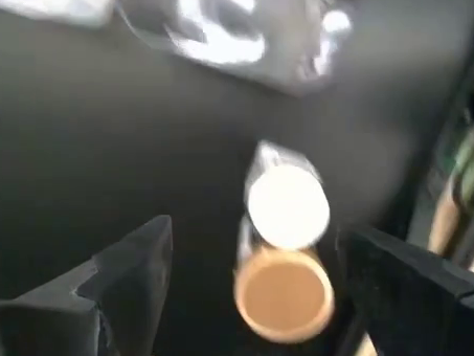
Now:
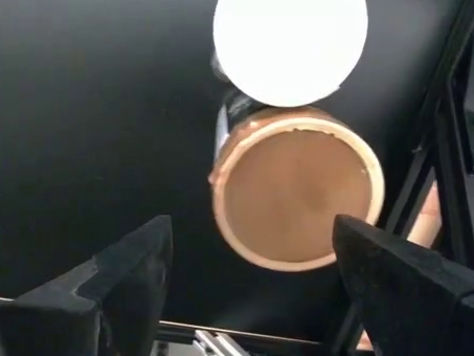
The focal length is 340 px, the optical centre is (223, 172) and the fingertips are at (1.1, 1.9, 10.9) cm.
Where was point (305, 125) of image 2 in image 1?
[293, 260]
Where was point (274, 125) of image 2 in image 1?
[277, 259]
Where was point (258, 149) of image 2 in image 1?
[268, 270]
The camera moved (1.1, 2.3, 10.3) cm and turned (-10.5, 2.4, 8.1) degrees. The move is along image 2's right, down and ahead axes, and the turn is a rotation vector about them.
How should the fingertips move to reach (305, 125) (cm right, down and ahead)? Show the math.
Match in image 1: (293, 260)
Lens distortion: small
With the camera's turn undone = (293, 260) rotated by (10.5, -2.4, -8.1) degrees = (284, 186)
Shift in y = 186 - 125 = 61 px
Pixels from centre = 186 - 172 = 14 px
Depth = (focal length * move down - pixels from centre * move ahead) / shift = (340 * 2.3 - 14 * 10.3) / 61 = (782 - 144.2) / 61 = 637.8 / 61 = 10.5 cm
Right of the camera = (x - centre x) * depth / focal length = (305 - 223) * 10.5 / 340 = 2.5 cm
Down from the camera = (y - centre y) * depth / focal length = (125 - 172) * 10.5 / 340 = -1.5 cm
From the fingertips = (right, down, depth) - fingertips = (2.5, -1.5, 10.5) - (1.1, 1.9, 10.9) = (1.4, -3.4, -0.4) cm
Between the fingers? no
